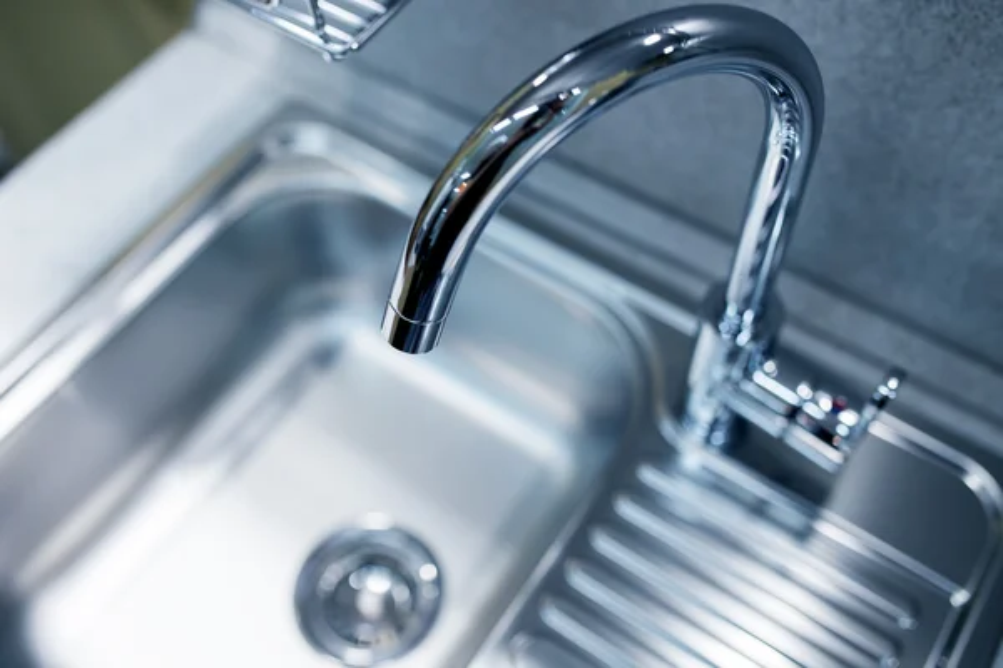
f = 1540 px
width check, the drain strainer seen at <368, 595> vs 0.063 m: is it wider
Reply YES or NO. YES.
length the faucet aerator seen at <410, 333> please
A rough figure will do. Tell me briefly. That's around 0.03 m.
Please tell me the depth of the drain strainer seen at <368, 595> as seen from the camera. A rough figure will do. Tell me briefly. It's roughly 1.06 m from the lens.
nearer the camera? the faucet aerator seen at <410, 333> or the metal handle knob seen at <876, 403>
Tell me briefly. The faucet aerator is the nearer one.
